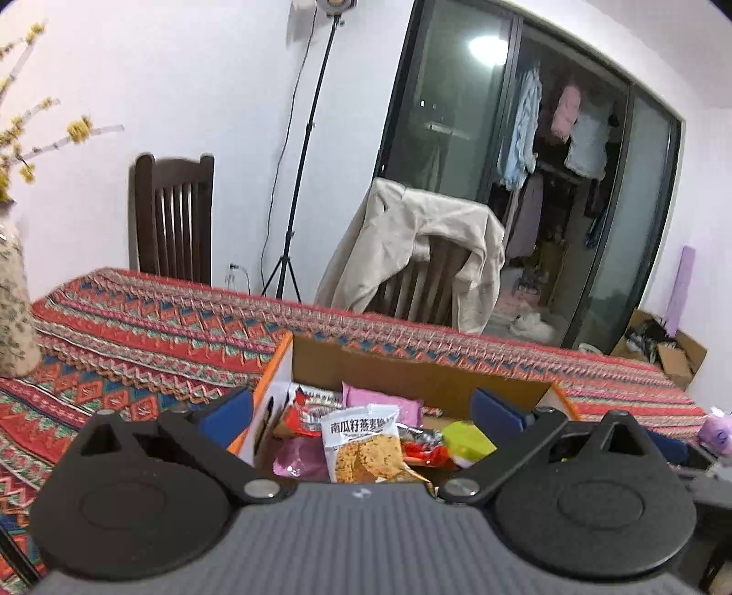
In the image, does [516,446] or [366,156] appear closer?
[516,446]

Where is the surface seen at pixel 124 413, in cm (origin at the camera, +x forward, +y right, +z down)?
(26.7, -23.7, 10.8)

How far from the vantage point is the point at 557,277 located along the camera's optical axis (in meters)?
3.577

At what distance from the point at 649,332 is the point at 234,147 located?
10.085 feet

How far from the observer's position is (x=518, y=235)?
10.273 ft

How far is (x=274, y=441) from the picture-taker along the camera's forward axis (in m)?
0.303

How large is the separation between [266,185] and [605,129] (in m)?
2.992

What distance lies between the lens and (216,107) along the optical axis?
87.9cm

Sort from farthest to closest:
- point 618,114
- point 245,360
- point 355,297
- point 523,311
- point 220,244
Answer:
1. point 523,311
2. point 618,114
3. point 220,244
4. point 355,297
5. point 245,360

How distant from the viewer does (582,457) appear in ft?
0.202

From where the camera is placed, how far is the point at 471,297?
116.9 centimetres

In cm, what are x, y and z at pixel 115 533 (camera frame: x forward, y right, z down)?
(3.6, -4.1, 3.8)

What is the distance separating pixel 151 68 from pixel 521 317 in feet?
10.091

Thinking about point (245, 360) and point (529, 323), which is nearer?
point (245, 360)

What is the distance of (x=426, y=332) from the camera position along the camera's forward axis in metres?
0.613

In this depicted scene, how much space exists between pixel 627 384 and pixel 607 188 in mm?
2824

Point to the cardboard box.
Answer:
[411,373]

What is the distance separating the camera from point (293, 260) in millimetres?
1787

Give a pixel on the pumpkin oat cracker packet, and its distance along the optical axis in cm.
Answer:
(363, 446), 22.0 cm
